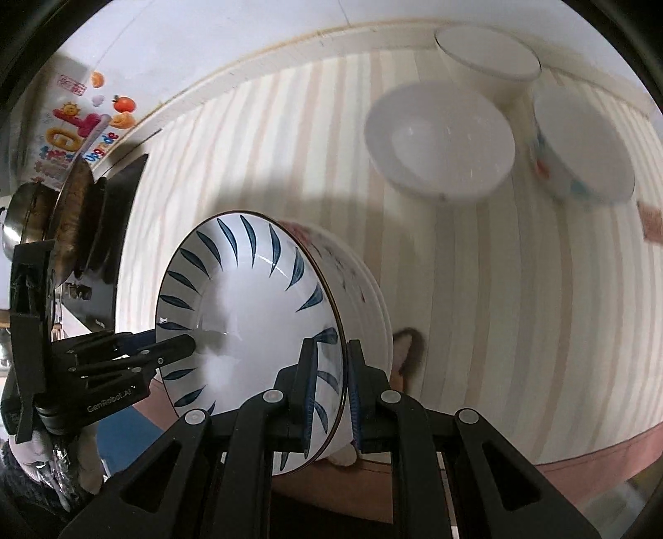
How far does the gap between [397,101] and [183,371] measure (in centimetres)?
34.7

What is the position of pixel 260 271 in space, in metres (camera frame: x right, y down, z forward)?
(-0.050, -0.007, 0.185)

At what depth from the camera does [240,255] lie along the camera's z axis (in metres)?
0.187

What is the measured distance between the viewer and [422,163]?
0.698ft

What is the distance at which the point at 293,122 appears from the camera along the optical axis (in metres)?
0.267

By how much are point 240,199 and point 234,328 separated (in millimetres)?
163

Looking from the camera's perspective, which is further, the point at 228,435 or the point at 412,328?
the point at 412,328

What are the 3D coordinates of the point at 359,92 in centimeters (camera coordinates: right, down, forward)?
(3.7, -22.5, 24.2)

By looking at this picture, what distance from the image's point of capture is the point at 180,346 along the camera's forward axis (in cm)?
18.3

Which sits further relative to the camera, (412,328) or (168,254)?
(168,254)

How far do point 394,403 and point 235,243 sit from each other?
0.514ft

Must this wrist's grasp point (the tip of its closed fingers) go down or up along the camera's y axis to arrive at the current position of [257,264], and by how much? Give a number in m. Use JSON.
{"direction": "up", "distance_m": 0.049}

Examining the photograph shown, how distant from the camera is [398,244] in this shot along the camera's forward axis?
0.711 feet

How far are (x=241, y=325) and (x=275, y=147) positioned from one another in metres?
0.210

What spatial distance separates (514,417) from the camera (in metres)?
0.164

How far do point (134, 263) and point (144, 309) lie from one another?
0.096 metres

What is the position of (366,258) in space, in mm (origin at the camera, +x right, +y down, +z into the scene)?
(33, -20, 225)

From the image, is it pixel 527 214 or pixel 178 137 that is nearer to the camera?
pixel 527 214

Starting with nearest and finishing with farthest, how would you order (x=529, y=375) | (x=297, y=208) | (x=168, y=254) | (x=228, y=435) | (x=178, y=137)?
(x=228, y=435) → (x=529, y=375) → (x=297, y=208) → (x=168, y=254) → (x=178, y=137)

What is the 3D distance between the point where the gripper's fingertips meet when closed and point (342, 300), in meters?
0.029

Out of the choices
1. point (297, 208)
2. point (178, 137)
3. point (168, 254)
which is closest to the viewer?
point (297, 208)

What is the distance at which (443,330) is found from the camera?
19.8 cm

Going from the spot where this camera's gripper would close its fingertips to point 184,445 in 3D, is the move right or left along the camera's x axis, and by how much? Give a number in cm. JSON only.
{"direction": "left", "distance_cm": 4.3}

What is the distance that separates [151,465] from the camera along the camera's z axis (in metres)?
0.043

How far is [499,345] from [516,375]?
3.5 cm

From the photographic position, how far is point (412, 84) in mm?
220

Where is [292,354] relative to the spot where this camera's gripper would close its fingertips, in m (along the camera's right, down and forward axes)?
(-0.026, 0.013, 0.039)
